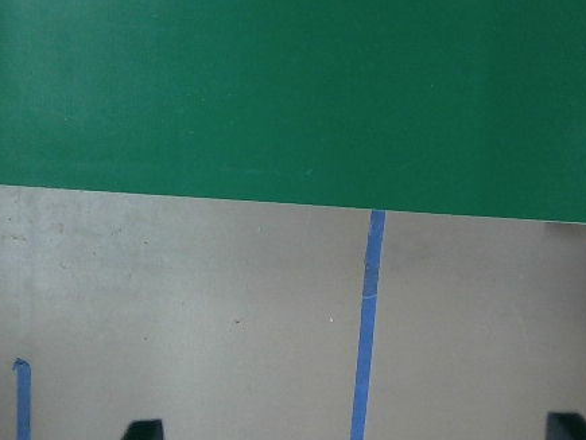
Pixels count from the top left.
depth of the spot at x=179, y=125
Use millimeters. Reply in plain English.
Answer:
From the viewpoint of this photo, the spot at x=179, y=125 is 353 mm away.
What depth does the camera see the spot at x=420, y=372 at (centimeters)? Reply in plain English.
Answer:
From the lens, the spot at x=420, y=372 is about 45.0 cm away.
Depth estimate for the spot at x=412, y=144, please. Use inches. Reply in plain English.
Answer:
The z-distance from the camera to the spot at x=412, y=144 is 13.8 in.
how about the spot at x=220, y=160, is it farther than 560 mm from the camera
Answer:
nope
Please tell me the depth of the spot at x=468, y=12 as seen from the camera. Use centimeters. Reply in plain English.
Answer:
From the lens, the spot at x=468, y=12 is about 33.7 cm away.
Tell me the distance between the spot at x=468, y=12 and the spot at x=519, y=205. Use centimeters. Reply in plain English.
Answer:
As the crow flies, the spot at x=468, y=12 to the spot at x=519, y=205 is 11.1 cm.
